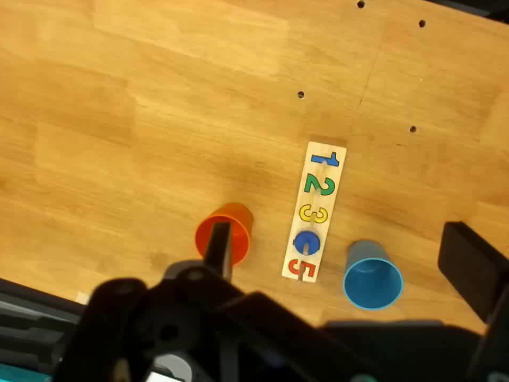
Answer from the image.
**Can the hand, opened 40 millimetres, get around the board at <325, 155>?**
No

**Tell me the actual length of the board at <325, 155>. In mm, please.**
Approx. 213 millimetres

